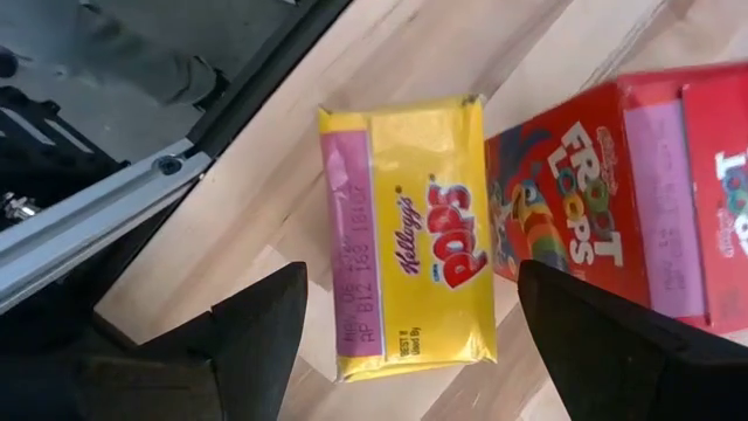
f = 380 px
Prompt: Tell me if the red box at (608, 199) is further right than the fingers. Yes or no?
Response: yes

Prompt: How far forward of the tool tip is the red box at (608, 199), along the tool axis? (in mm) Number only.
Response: 7

